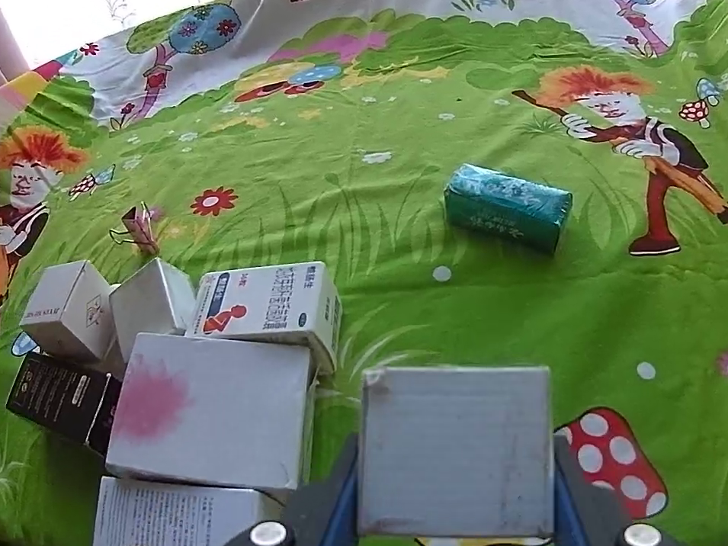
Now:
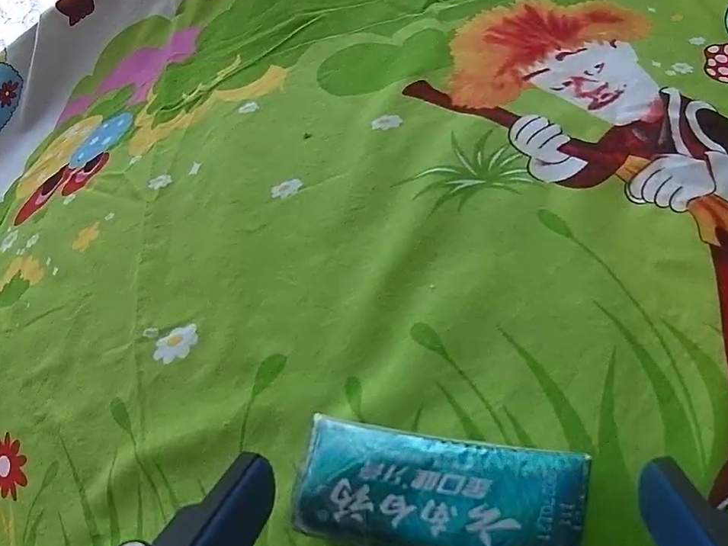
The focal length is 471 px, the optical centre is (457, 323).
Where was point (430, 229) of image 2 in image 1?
[516, 141]
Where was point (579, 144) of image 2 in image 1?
[595, 128]
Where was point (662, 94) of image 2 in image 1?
[647, 117]
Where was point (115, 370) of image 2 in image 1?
[331, 163]
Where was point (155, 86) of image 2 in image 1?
[357, 57]
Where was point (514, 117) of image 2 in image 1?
[565, 113]
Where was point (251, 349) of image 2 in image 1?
[421, 162]
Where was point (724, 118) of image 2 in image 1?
[680, 133]
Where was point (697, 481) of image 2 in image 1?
[626, 243]
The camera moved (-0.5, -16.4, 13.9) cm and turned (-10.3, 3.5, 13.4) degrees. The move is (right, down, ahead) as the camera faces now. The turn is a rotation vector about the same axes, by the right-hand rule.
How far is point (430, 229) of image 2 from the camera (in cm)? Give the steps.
Match in image 1: (516, 141)
Lens distortion: too large to triangulate
Depth ≈ 16.3 cm
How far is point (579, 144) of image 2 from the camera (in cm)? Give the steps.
Match in image 1: (595, 128)
Lens distortion: too large to triangulate
Depth ≈ 17.6 cm
